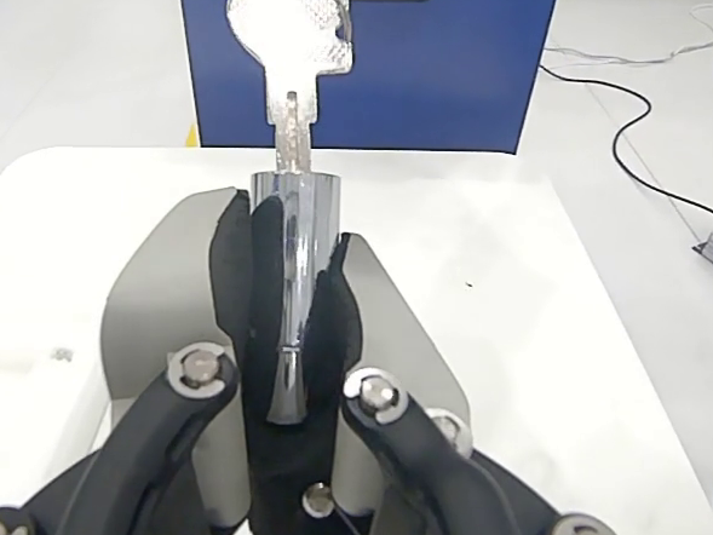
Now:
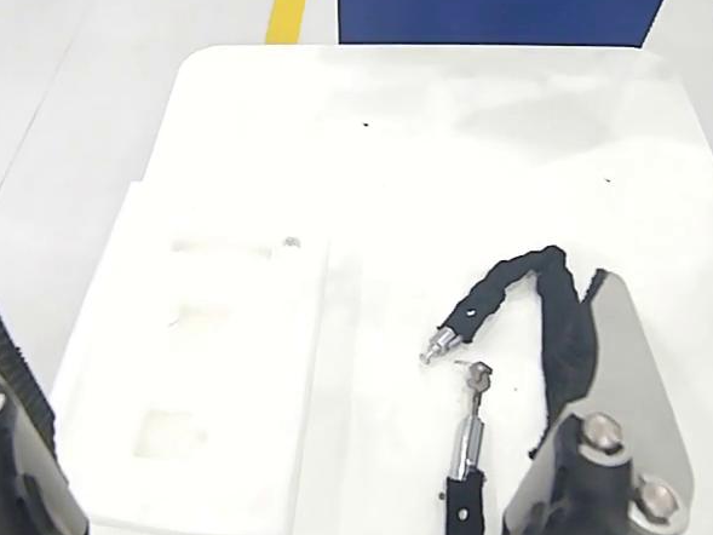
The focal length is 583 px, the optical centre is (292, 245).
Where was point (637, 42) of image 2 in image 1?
[509, 149]
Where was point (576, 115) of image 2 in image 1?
[439, 217]
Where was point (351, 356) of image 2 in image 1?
hidden
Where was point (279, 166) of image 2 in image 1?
[89, 270]
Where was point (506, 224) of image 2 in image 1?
hidden
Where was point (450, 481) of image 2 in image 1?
out of view
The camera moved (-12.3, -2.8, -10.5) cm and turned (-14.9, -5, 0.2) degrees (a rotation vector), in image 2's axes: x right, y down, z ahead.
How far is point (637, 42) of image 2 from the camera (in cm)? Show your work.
Match in image 1: (509, 149)
Lens distortion: too large to triangulate
Depth ≈ 74.4 cm
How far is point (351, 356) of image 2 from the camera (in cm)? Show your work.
Match in image 1: hidden, so can't triangulate
Depth ≈ 49.7 cm
